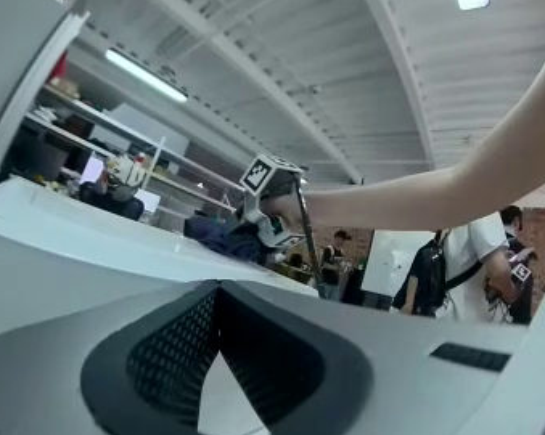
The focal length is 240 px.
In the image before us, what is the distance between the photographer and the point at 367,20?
159.3cm

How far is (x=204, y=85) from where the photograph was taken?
123.23 inches

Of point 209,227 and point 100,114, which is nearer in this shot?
point 209,227

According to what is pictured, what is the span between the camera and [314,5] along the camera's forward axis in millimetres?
1546

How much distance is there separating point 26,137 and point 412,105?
13.703 ft

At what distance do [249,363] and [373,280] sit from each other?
329.4 cm

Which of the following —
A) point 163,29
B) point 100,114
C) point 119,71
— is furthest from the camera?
point 119,71

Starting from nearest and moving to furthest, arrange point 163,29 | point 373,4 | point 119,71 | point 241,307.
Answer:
point 241,307
point 373,4
point 163,29
point 119,71

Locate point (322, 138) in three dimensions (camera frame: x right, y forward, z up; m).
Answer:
(0.826, 3.776, 1.227)

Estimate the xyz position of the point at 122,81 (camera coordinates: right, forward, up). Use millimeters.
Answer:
(-2253, 2838, 2032)

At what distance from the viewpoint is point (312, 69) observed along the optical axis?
7.861 feet

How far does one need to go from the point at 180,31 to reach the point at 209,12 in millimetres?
526

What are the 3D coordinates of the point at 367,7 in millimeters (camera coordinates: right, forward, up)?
(849, 1463, 1591)

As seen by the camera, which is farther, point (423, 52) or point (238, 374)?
point (423, 52)

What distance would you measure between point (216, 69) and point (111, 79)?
5.567 feet

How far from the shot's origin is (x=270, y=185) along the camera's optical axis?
0.419 meters

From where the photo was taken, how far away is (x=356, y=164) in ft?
15.786

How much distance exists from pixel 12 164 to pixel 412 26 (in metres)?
3.694

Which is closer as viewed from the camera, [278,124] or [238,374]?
[238,374]

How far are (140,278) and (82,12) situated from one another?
3.682 metres

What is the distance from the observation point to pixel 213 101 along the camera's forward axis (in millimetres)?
3565

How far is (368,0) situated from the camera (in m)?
1.233

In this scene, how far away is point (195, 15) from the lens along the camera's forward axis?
173.6 centimetres
